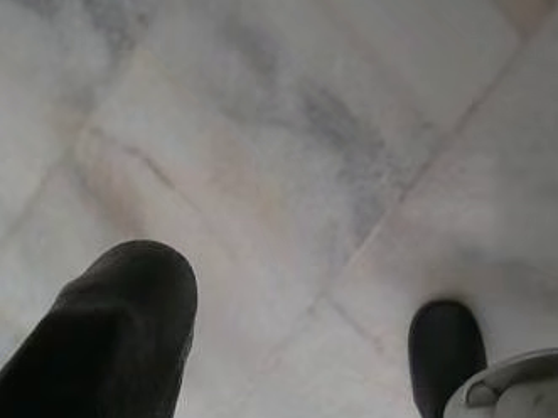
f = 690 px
How far into the scene is the spot at (71, 139), counting from the camera (centimeters)? Just the number.
63.1

What distance separates the spot at (420, 307) from the camera (centimeters)? Just the number.
58.2

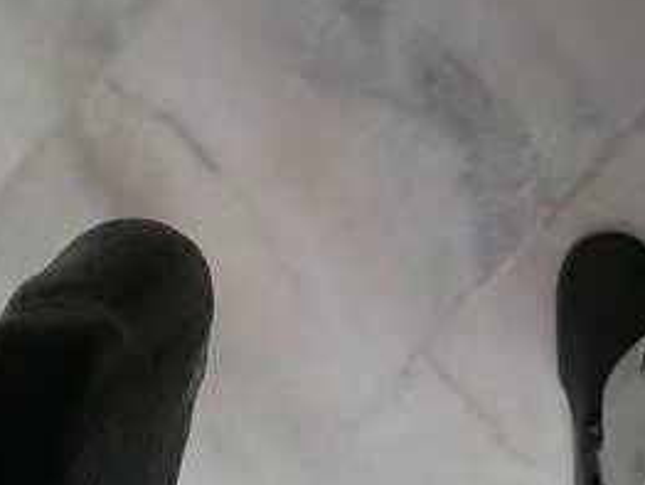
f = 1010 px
How far into the scene is the spot at (385, 242), counting from the camera (centimeters)? Just the number.
60.0

What distance separates the spot at (299, 158) from the camera (centimeters)? Just the number.
60.6

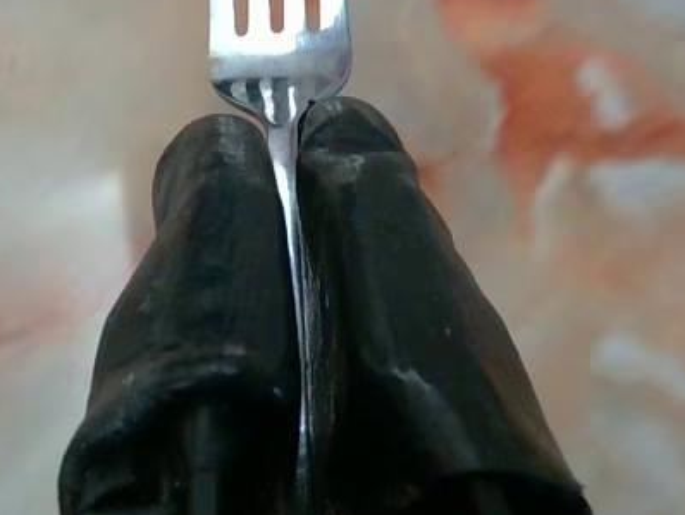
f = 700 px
How far into the scene is the spot at (642, 259), counting from the camera (centimeters)? Just the number.
16.9

What distance separates the spot at (117, 49) from the camera (centimeters)? Just the number.
17.0

